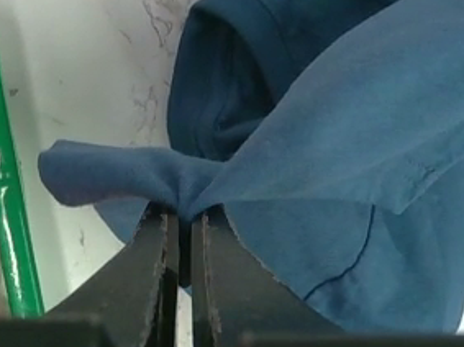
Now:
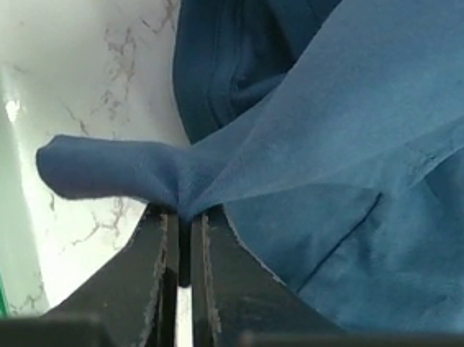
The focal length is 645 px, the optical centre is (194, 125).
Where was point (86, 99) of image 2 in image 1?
hidden
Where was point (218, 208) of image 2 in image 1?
on the gripper
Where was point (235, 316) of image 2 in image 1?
on the gripper
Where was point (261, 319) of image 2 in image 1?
on the gripper
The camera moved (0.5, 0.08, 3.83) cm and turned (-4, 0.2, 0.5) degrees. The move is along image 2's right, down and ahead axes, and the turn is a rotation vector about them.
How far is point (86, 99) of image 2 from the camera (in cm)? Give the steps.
Match in image 1: hidden, so can't triangulate
Depth by eye: about 25.7 cm
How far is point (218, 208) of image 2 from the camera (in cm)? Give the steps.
Match in image 1: it moves with the camera, so can't triangulate
Depth by eye: about 13.3 cm
